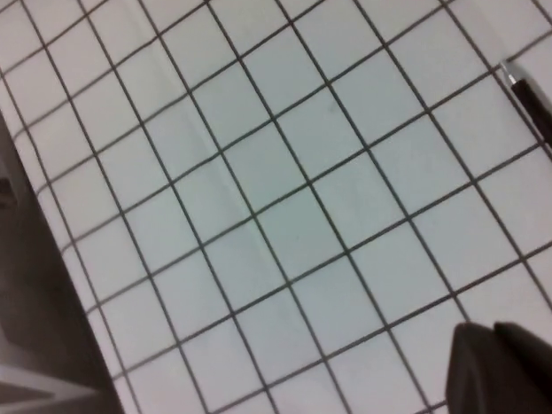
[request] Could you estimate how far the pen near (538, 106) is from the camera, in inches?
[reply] 13 inches from the camera.
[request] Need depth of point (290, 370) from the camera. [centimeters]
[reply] 35 centimeters, roughly.
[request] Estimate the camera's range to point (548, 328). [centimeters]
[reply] Its depth is about 32 centimeters.
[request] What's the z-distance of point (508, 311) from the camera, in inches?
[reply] Close to 13 inches.
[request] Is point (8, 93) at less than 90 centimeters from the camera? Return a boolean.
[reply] true
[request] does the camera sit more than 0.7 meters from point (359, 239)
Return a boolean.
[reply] false
